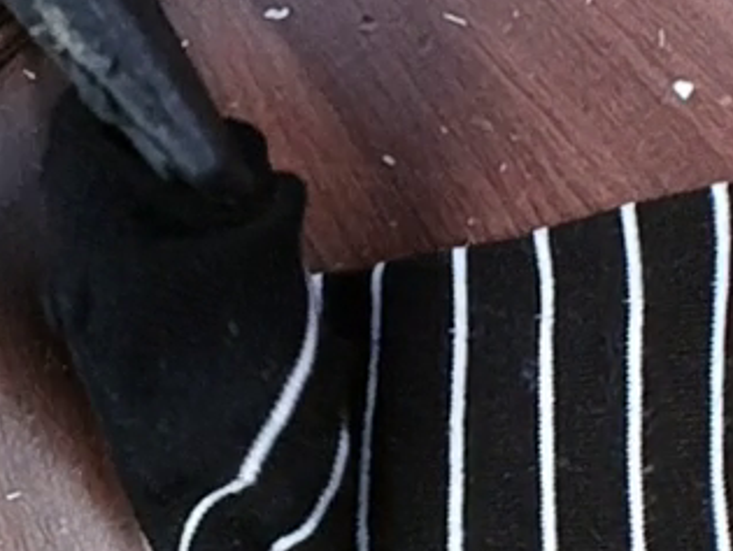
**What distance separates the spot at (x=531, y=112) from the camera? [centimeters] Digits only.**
11

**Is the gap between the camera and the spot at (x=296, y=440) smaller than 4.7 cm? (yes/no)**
no

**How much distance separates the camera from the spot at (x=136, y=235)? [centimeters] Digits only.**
9

